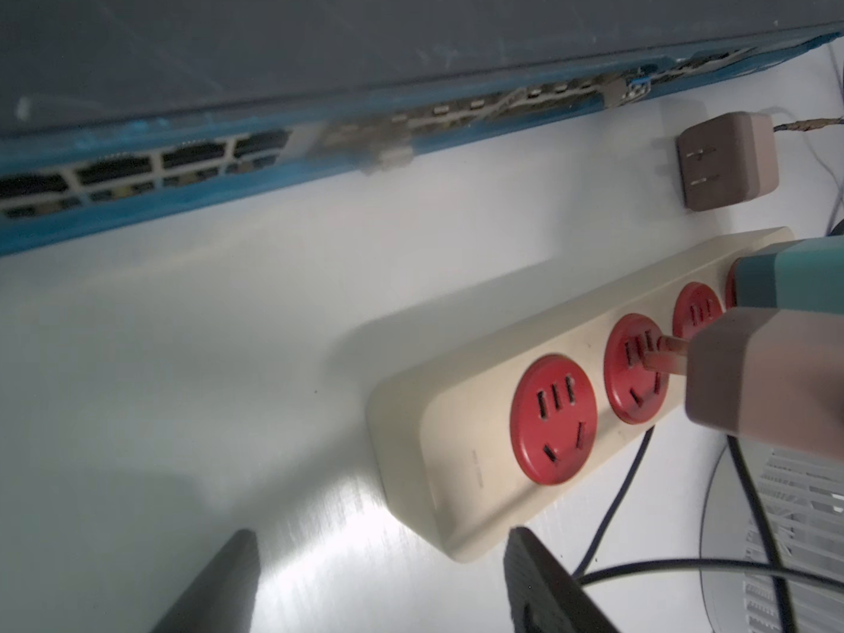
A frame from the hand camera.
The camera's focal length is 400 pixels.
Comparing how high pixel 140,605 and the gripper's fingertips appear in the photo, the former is lower.
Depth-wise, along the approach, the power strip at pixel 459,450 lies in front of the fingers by 1.7 centimetres.
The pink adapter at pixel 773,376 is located 10.5 centimetres from the end effector's fingertips.
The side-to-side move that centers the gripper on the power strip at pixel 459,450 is 2.1 centimetres right.
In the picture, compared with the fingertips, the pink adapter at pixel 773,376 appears higher.
